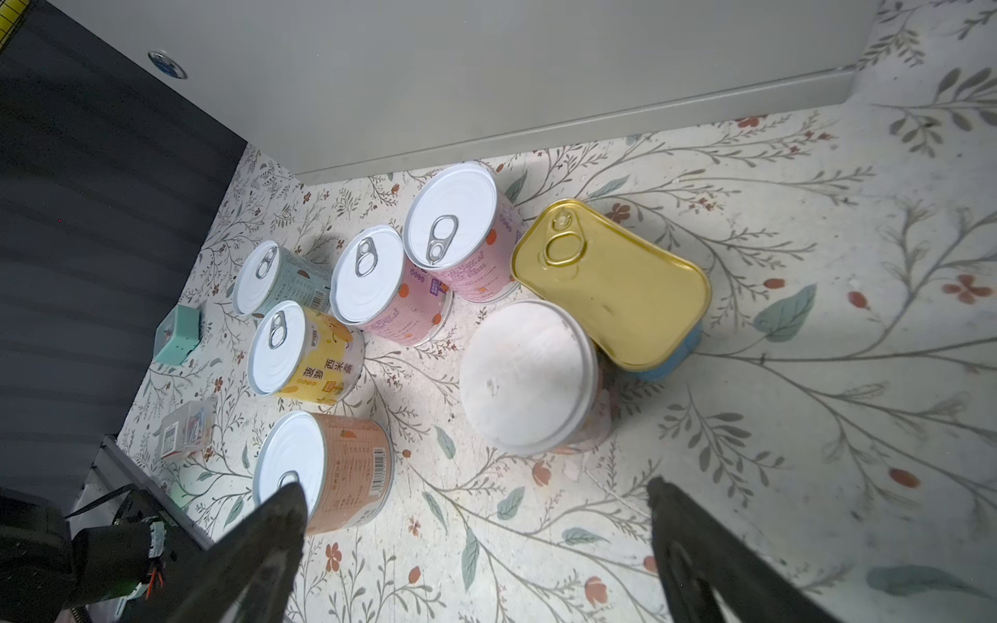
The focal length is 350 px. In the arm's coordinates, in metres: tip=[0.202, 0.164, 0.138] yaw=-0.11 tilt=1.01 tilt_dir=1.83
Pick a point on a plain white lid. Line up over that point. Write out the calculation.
Plain white lid: at (530, 377)
Spot straight below the gripper: (590, 490)
Gap right in the picture ~ -0.002 m
Gap up in the picture ~ 0.043 m
Picture right, in the arm's axes = (cos(yaw), sin(yaw)) = (cos(-0.11), sin(-0.11)) = (0.994, -0.110)
Picture up, in the arm's axes = (-sin(yaw), cos(yaw)) = (0.110, 0.994)
Move = gap right * picture right + gap up * picture up = -0.002 * (0.994, -0.110) + 0.043 * (0.110, 0.994) = (0.003, 0.043) m
Goal = tip + move = (0.202, 0.164) + (0.003, 0.043) = (0.205, 0.207) m
Distance to move = sqrt(0.003**2 + 0.043**2) = 0.043 m
Lined up before moving (within 0.02 m)? 0.043 >= 0.02, so no
